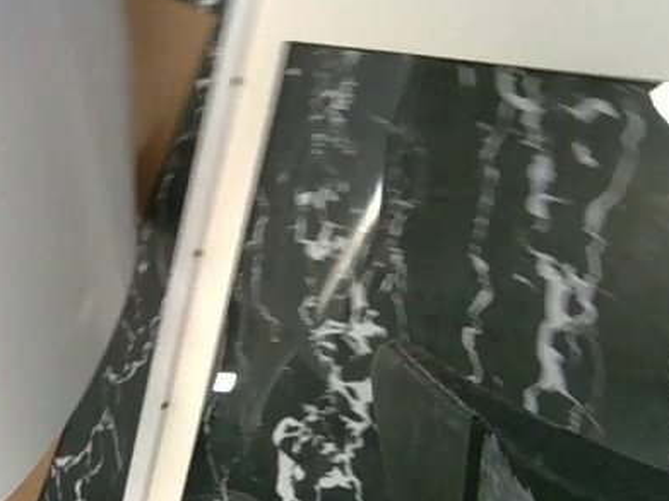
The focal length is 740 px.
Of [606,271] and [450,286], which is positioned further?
[450,286]

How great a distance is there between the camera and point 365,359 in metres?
0.407

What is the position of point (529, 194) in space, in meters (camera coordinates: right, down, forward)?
(0.090, -0.026, 0.369)

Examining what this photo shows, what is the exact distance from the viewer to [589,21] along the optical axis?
1.169 ft

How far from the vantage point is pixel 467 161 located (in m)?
0.383

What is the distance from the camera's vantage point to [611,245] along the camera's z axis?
0.352m

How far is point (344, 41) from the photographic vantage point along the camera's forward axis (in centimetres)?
41.6

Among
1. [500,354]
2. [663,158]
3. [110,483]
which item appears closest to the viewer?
[663,158]

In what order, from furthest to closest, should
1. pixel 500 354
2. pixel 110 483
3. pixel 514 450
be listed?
pixel 110 483, pixel 500 354, pixel 514 450

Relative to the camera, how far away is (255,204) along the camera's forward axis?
44.3 centimetres

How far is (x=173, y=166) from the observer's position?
474 mm

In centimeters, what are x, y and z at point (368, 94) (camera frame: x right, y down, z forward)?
(1.7, -8.4, 41.0)

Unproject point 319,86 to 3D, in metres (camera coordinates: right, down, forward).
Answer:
(-0.010, -0.092, 0.424)

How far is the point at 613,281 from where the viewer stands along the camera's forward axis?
1.150 feet

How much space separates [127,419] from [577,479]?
45.1 cm

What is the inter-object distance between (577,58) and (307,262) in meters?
0.170

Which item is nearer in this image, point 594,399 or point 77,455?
point 594,399

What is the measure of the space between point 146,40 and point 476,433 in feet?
1.471

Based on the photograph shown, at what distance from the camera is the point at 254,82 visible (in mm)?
443

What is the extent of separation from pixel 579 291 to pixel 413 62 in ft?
0.465

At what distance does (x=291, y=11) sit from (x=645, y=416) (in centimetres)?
27.8

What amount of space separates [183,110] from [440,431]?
39.7cm

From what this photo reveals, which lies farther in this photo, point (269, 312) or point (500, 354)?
point (269, 312)
